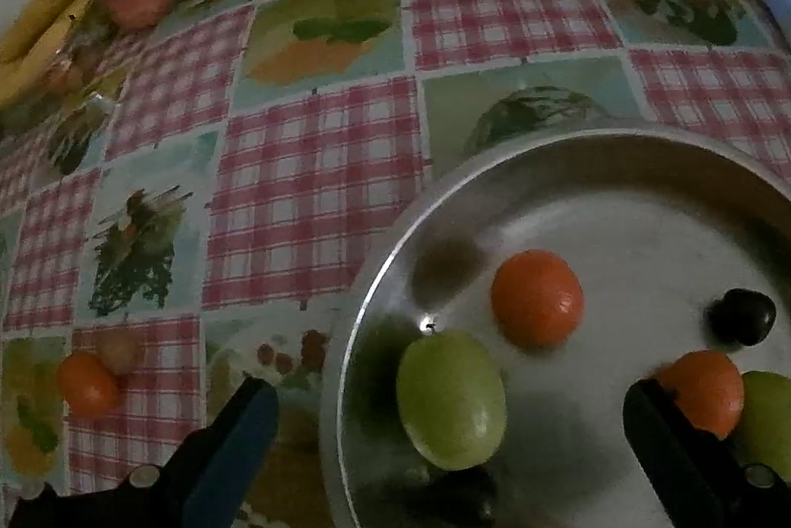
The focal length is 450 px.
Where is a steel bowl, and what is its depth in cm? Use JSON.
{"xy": [660, 217], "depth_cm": 18.7}
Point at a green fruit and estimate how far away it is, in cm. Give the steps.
Position in the image: (451, 394)
Edge pixels: (400, 413), (503, 388)
Span in the image = sqrt((503 - 400)^2 + (413 - 388)^2) = 106 px
Actual span ≈ 3.7 cm
Depth = focal length * actual span / span in the image = 450 * 3.7 / 106 = 15.7 cm
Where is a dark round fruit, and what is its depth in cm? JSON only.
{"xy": [741, 316], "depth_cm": 15.4}
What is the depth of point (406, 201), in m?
0.21
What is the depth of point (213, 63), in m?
0.27
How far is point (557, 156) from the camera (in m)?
0.18
